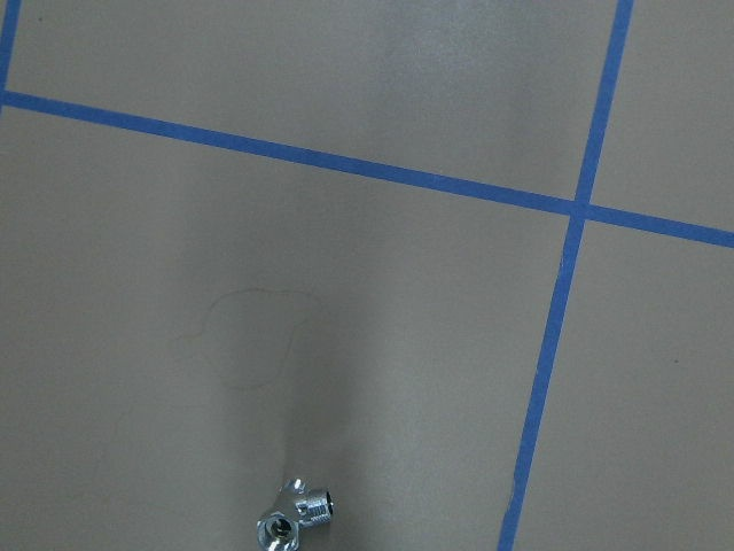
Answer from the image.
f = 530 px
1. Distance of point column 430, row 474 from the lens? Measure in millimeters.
About 360 mm from the camera.
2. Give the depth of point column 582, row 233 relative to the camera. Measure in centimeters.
Its depth is about 35 cm.
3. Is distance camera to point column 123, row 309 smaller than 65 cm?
yes
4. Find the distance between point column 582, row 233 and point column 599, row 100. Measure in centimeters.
I'd say 9 cm.
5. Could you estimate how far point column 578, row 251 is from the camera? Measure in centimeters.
Estimated at 35 cm.
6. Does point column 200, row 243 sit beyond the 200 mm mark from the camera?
yes
